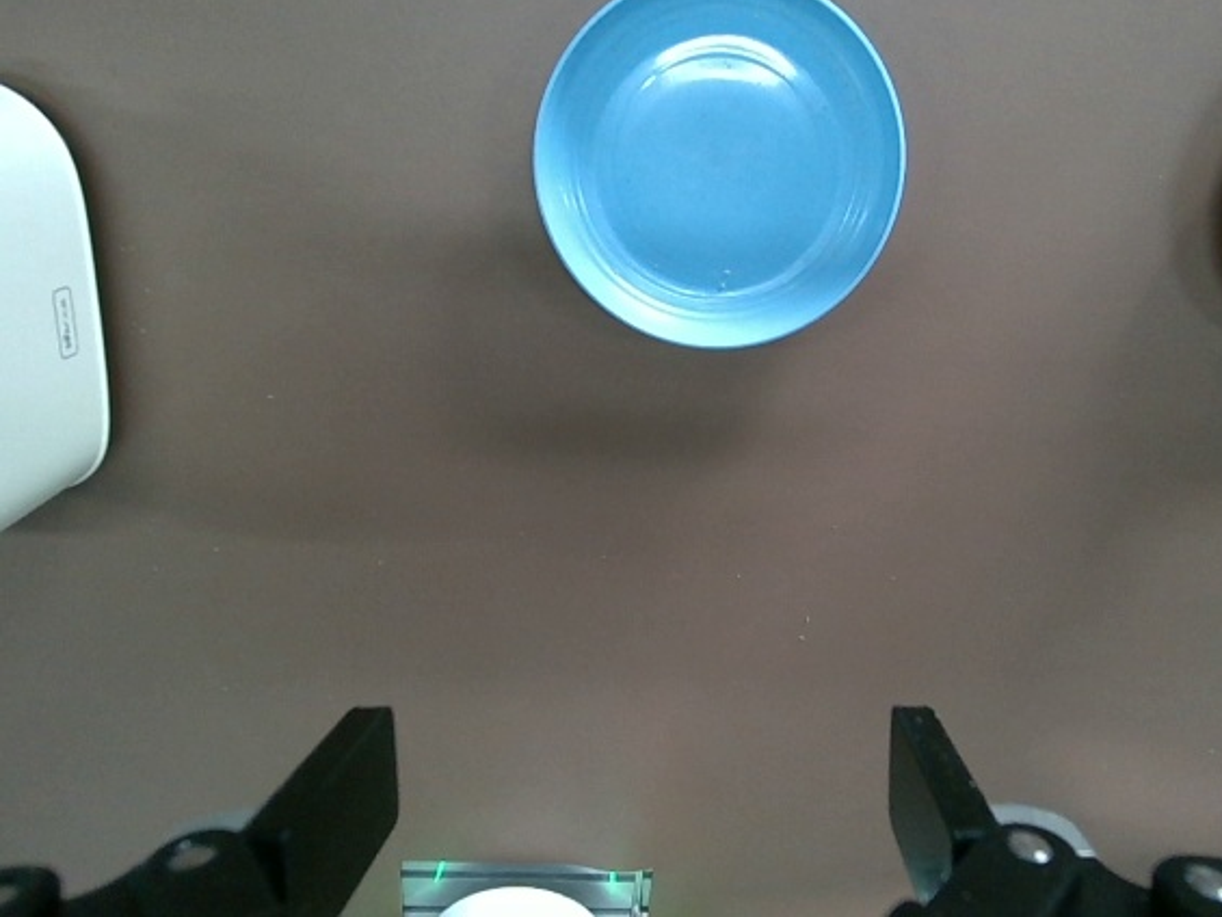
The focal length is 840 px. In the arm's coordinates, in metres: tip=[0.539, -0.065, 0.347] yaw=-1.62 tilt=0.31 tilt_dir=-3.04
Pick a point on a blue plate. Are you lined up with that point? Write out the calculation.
Blue plate: at (719, 143)
Spot straight below the gripper: (649, 282)
Error right in the picture ≈ 0.041 m
Error up in the picture ≈ 0.075 m
Picture right, in the arm's axes = (cos(yaw), sin(yaw)) = (cos(-1.62), sin(-1.62)) = (-0.049, -0.999)
Picture up, in the arm's axes = (-sin(yaw), cos(yaw)) = (0.999, -0.049)
Move = error right * picture right + error up * picture up = 0.041 * (-0.049, -0.999) + 0.075 * (0.999, -0.049) = (0.073, -0.045) m
Goal = tip + move = (0.539, -0.065) + (0.073, -0.045) = (0.612, -0.110) m
Length of the move = sqrt(0.073^2 + (-0.045)^2) = 0.086 m
Lined up (within 0.02 m)? 0.086 >= 0.02, so no
